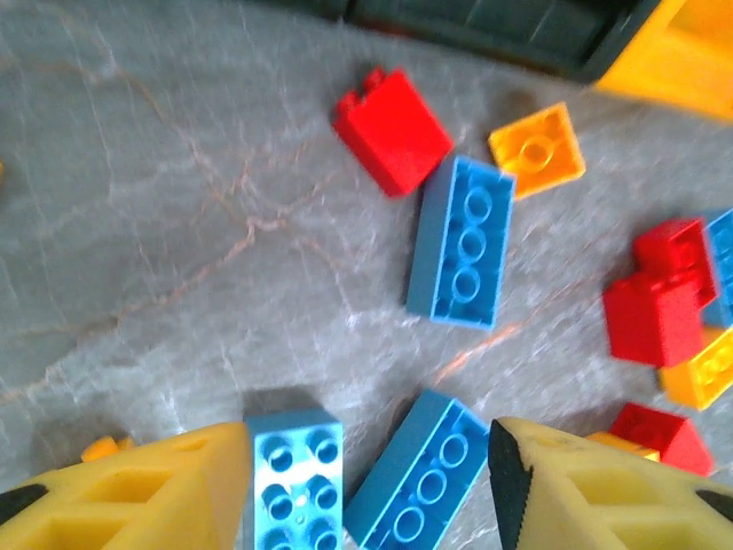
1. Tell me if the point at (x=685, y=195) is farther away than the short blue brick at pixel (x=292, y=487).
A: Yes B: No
A
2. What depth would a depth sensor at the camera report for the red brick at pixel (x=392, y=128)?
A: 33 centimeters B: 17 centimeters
B
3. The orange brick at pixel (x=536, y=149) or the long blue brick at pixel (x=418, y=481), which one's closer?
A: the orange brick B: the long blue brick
B
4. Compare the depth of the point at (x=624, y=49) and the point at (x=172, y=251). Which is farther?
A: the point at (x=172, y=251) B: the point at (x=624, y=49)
B
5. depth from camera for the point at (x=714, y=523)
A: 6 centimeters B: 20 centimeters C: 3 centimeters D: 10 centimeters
A
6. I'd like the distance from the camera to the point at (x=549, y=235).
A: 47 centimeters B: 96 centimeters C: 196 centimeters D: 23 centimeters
D
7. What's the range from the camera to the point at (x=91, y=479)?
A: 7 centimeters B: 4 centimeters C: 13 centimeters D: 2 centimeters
A
